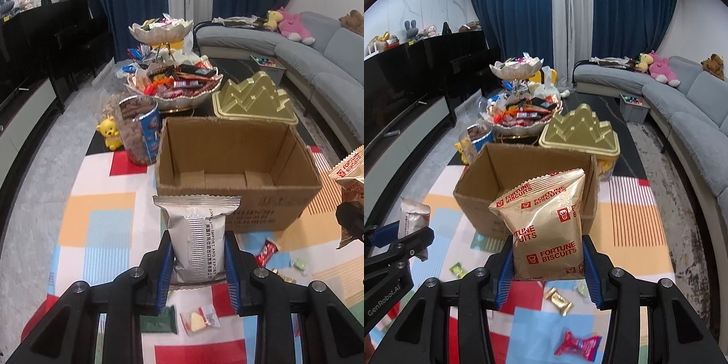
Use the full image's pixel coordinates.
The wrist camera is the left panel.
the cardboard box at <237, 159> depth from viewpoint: 39 cm
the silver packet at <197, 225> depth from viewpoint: 10 cm
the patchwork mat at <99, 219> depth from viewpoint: 38 cm
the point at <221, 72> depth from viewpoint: 78 cm
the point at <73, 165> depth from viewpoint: 106 cm
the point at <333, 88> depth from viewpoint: 79 cm
